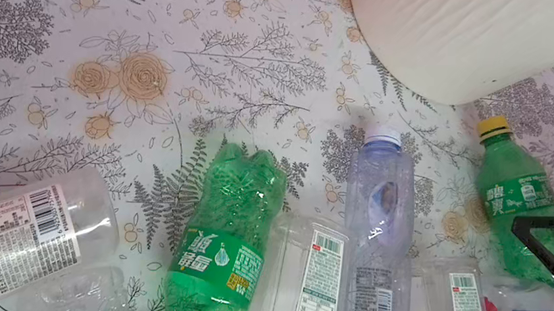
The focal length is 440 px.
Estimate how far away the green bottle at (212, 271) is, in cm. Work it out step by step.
True span ≈ 5.6 cm
Endpoints: (174, 259), (255, 286)
Apparent span = sqrt((255 - 174)^2 + (286 - 259)^2) = 85 px
Distance from the camera = focal length * true span / apparent span = 440 * 5.6 / 85 = 29.0 cm
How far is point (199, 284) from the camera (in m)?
0.28
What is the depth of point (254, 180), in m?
0.32
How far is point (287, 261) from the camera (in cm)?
31.6
